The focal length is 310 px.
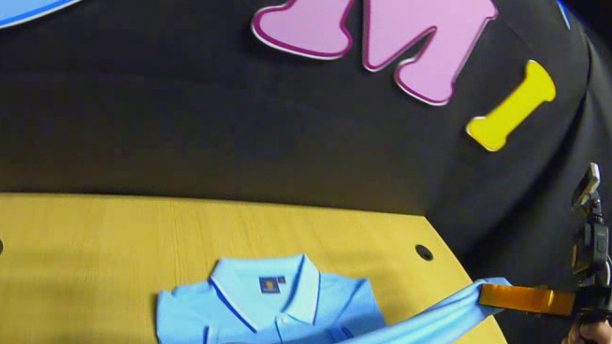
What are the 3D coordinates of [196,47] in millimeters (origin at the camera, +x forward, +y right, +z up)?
(251, -91, 142)

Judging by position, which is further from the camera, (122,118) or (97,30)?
(122,118)

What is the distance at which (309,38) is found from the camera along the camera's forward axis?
0.283 metres

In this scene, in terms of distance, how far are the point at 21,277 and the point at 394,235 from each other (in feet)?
2.368

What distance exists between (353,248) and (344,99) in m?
0.326

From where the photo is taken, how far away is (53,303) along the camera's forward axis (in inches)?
8.48

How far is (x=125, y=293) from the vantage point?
0.279 m

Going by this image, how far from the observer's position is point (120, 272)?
0.302 m

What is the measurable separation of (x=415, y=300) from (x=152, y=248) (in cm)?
47.7

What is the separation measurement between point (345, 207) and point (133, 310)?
472 millimetres

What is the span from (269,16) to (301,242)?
402 mm

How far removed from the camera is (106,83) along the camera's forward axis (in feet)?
0.770

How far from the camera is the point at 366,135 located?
44.0cm

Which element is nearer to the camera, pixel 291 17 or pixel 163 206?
pixel 291 17

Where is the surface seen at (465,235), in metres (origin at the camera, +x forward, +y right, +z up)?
(0.838, 0.525, -0.185)

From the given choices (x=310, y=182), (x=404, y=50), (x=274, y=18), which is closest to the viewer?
(x=274, y=18)

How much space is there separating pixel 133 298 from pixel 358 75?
1.358 feet

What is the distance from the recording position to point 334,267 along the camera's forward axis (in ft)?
1.577

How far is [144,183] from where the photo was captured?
1.238 feet

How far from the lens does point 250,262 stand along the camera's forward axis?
1.332ft

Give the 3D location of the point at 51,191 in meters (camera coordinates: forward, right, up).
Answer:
(0.311, -0.357, -0.011)

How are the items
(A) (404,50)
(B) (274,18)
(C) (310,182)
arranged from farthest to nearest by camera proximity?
(C) (310,182), (A) (404,50), (B) (274,18)

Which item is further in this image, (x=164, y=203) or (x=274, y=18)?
(x=164, y=203)
